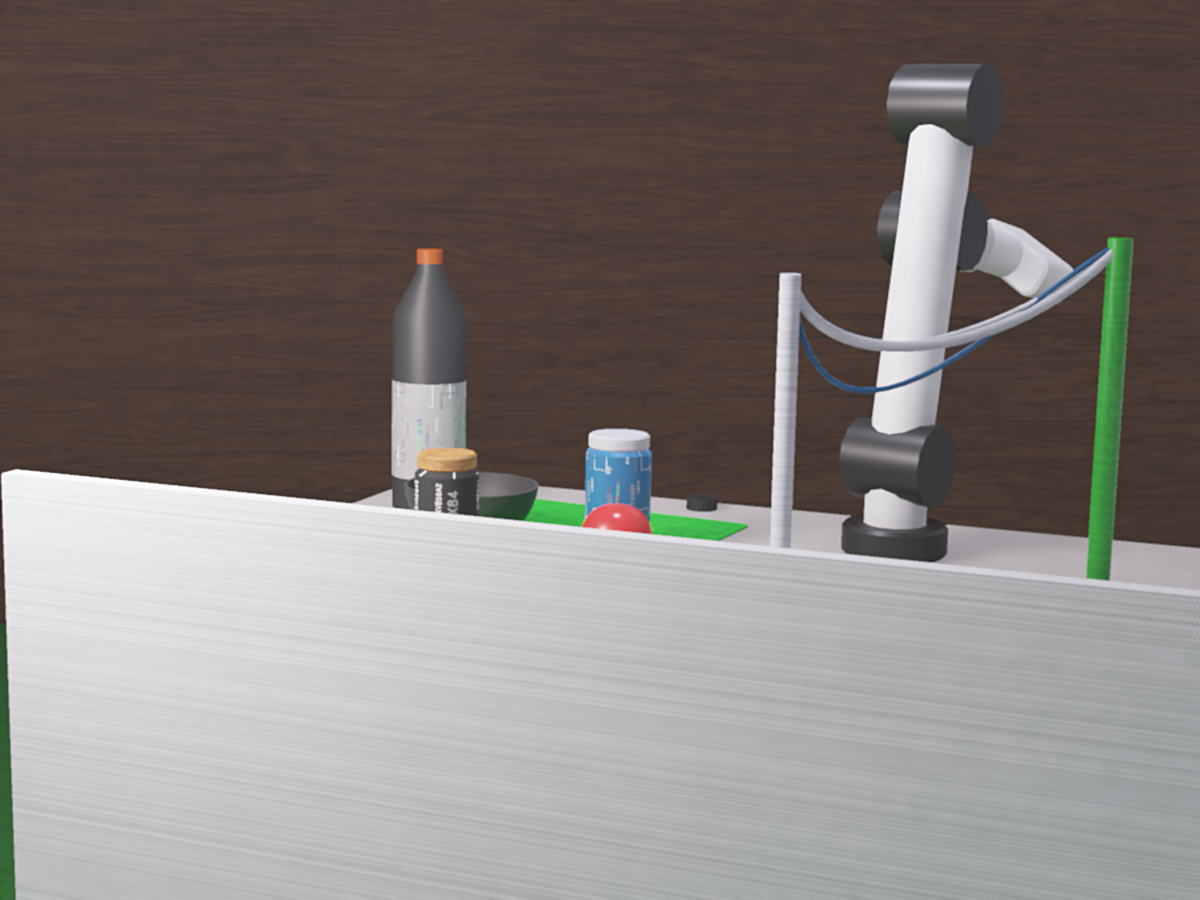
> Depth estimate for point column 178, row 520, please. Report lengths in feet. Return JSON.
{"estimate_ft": 5.3}
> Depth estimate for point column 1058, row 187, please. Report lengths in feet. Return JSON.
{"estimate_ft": 15.7}
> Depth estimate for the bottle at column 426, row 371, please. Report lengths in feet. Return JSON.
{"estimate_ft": 7.3}
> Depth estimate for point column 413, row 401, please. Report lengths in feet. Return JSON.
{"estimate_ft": 7.3}
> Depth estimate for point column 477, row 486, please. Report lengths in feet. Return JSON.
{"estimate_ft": 6.0}
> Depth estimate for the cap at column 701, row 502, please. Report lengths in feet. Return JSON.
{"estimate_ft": 7.5}
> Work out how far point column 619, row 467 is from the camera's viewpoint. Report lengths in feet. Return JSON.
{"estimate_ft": 6.6}
